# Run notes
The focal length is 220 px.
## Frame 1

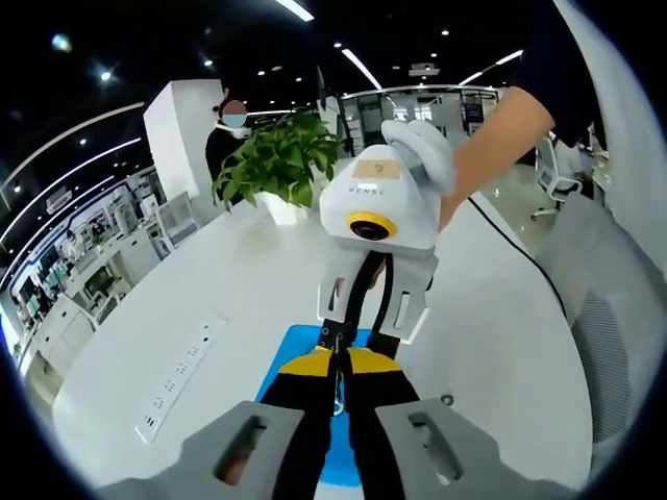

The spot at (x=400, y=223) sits 112mm from the camera.
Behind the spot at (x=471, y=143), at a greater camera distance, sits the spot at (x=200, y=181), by 2264mm.
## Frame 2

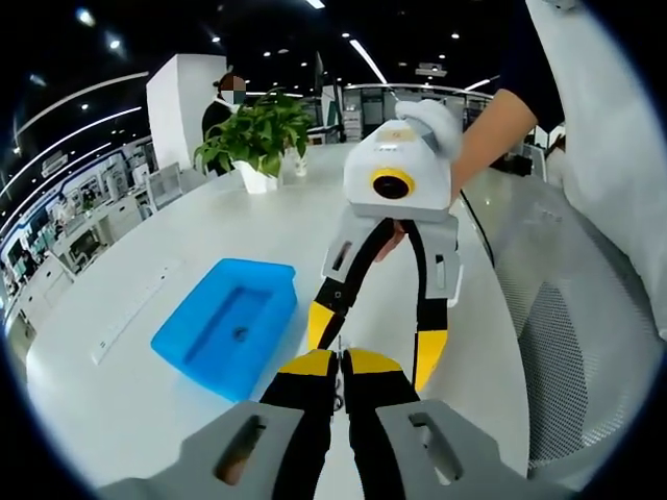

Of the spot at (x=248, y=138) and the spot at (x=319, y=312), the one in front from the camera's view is the spot at (x=319, y=312).
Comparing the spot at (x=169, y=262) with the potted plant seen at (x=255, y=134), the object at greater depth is the potted plant seen at (x=255, y=134).
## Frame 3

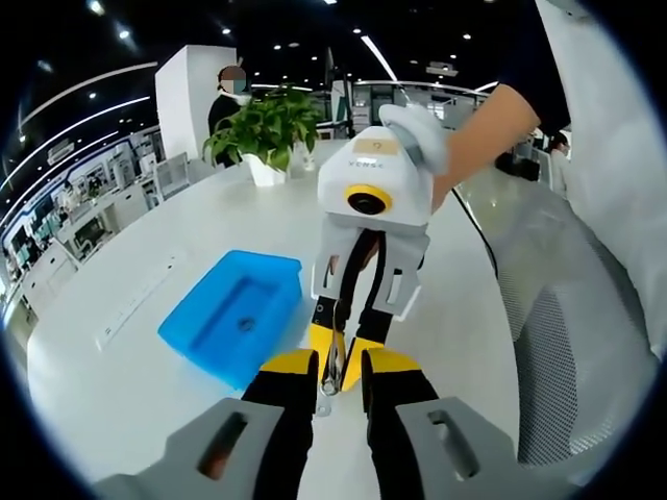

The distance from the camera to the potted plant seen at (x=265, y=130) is 538mm.
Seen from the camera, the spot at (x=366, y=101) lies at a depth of 5105mm.
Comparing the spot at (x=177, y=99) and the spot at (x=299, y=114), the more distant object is the spot at (x=177, y=99).
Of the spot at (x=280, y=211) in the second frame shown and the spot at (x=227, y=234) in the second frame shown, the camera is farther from the spot at (x=280, y=211) in the second frame shown.
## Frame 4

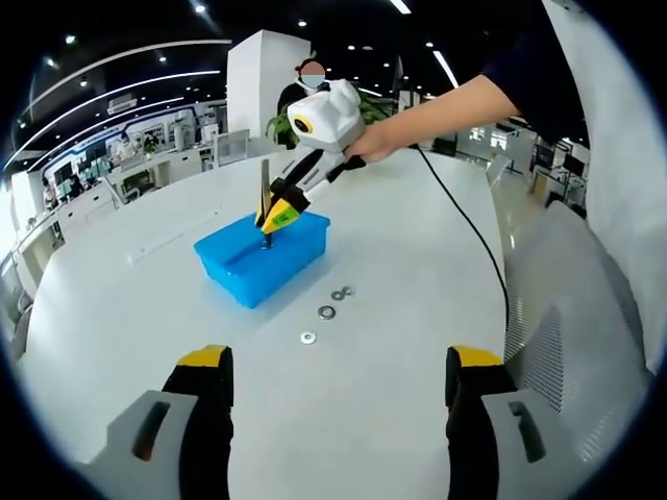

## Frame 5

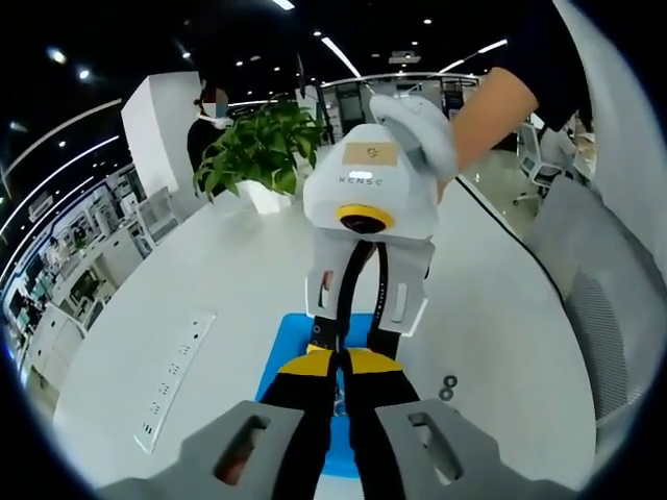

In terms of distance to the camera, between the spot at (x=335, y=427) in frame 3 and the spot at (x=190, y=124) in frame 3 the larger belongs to the spot at (x=190, y=124) in frame 3.
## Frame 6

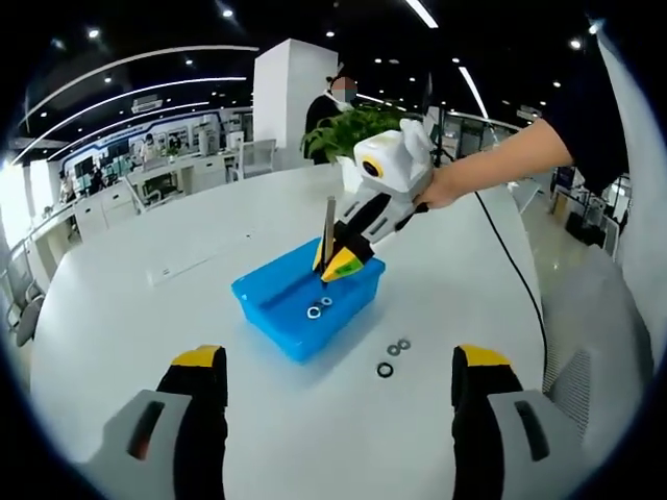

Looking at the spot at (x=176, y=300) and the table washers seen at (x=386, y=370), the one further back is the spot at (x=176, y=300).
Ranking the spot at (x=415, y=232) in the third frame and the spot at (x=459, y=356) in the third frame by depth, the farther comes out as the spot at (x=459, y=356) in the third frame.
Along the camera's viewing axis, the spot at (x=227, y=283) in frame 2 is 287mm out.
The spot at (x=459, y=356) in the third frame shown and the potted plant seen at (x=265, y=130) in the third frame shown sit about 667mm from each other.
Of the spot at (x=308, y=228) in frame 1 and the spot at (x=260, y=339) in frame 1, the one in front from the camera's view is the spot at (x=260, y=339) in frame 1.
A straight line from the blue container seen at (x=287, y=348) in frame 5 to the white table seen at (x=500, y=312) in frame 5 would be 279mm long.
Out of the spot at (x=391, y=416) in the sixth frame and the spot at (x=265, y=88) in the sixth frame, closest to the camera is the spot at (x=391, y=416) in the sixth frame.
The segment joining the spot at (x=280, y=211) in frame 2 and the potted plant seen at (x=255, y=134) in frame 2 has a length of 238mm.
